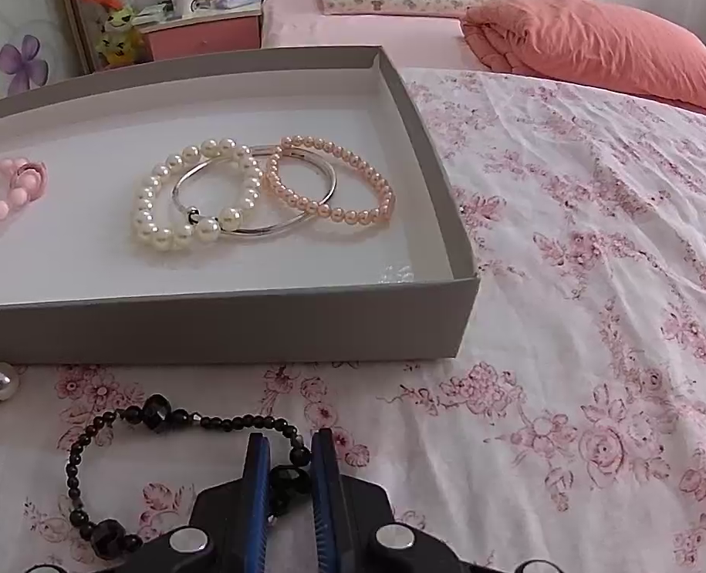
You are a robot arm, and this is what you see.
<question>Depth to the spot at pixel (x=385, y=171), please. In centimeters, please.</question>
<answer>It's about 21.9 cm away.</answer>
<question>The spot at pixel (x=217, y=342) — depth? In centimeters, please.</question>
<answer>I'd say 13.2 cm.</answer>
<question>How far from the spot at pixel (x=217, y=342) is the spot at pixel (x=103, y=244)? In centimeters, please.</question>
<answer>Roughly 9.3 cm.</answer>
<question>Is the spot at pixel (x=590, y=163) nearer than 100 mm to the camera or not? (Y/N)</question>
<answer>N</answer>
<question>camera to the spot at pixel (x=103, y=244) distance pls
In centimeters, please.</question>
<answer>18.4 cm or so.</answer>
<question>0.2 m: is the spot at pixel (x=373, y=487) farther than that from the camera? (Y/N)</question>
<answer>N</answer>
